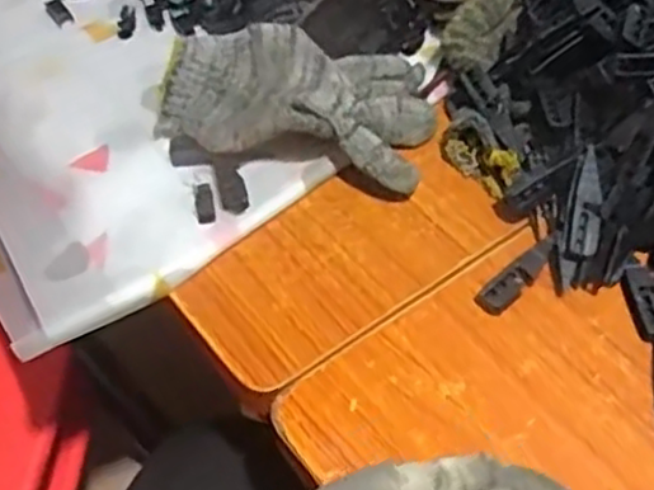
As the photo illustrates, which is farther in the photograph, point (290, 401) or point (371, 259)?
point (371, 259)

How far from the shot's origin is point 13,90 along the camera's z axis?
60.8cm

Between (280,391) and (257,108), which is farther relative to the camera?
(257,108)

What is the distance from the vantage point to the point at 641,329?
48.4cm

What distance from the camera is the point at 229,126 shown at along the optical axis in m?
0.54

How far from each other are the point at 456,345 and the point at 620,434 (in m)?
0.10

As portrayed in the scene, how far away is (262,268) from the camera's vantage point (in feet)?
1.71

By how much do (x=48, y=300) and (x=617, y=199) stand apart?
0.34 metres

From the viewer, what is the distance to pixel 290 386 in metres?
0.47

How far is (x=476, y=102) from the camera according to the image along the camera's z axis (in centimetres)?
56.9

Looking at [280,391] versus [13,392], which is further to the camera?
[13,392]

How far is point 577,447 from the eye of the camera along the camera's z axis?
0.45 metres

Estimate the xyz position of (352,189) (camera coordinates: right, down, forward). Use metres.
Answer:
(0.017, -0.035, 0.559)

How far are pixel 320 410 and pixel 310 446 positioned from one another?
0.066ft

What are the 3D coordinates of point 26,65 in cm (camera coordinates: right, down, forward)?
(-21.2, -12.6, 62.4)

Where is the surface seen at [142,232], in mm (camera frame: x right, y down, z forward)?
(-112, -7, 534)

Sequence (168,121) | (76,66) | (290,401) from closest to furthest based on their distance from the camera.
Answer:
(290,401), (168,121), (76,66)

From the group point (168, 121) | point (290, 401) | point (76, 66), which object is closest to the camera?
point (290, 401)

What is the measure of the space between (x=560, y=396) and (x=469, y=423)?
5.4 centimetres

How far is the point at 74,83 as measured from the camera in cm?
62.0

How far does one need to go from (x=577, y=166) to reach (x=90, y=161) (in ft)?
1.00

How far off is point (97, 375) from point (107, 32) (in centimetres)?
37.8

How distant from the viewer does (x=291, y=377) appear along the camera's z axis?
1.558 ft
